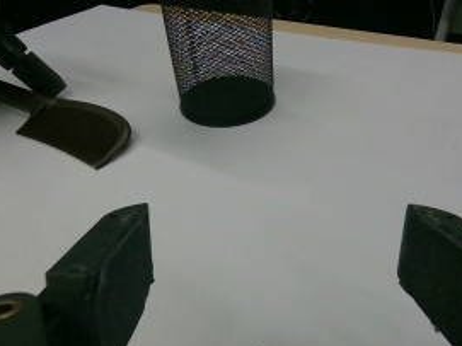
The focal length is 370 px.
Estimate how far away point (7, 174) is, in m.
0.271
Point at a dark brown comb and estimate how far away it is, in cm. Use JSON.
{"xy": [77, 126], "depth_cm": 30.4}
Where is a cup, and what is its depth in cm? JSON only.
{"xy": [217, 29], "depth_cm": 24.7}
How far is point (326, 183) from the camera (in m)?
0.239
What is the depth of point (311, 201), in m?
0.228
